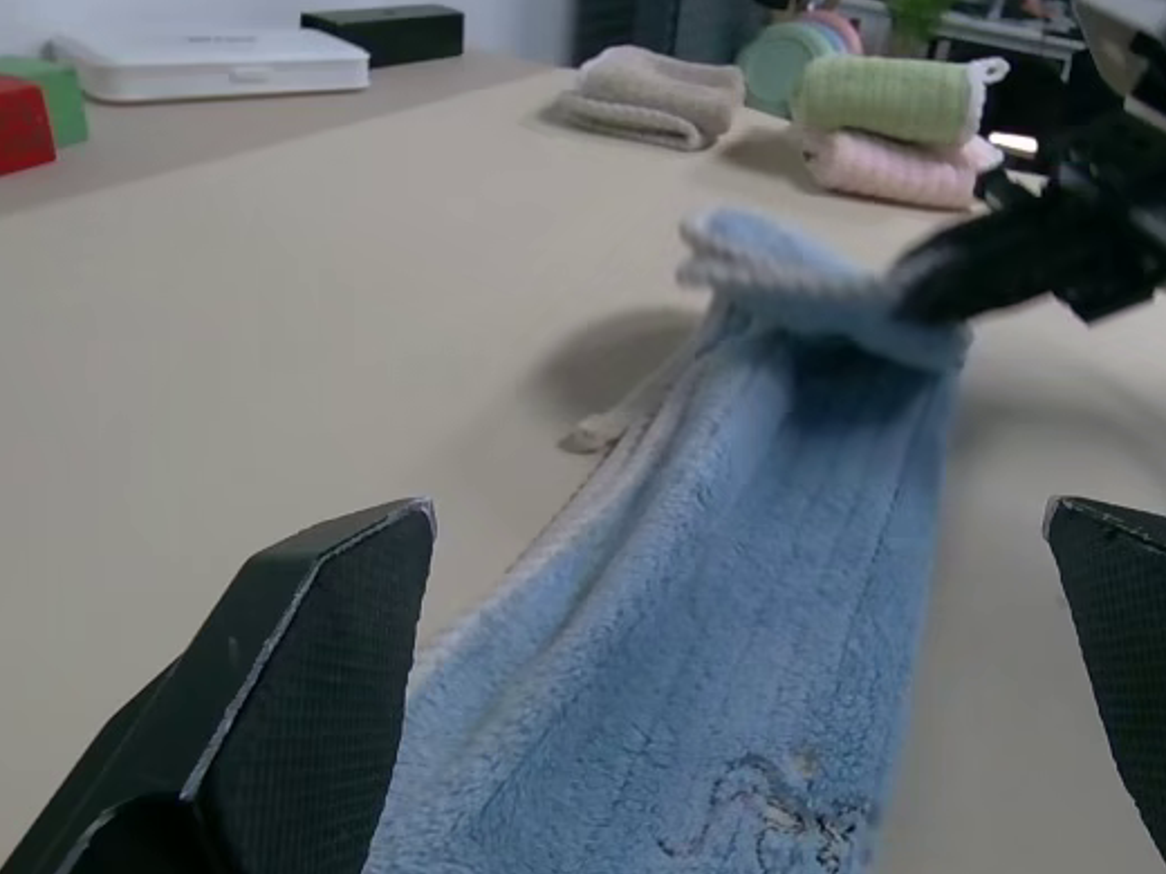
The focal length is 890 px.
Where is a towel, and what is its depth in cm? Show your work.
Pixel: (631, 90)
Opposite edges: (577, 82), (733, 114)
Size in the image = sqrt((733 - 577)^2 + (114 - 82)^2) = 159 px
Physical size ≈ 12.0 cm
Distance from the camera = focal length * physical size / size in the image = 890 * 12.0 / 159 = 67.2 cm
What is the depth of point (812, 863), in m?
0.170
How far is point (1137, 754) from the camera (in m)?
0.083
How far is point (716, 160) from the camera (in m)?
0.651
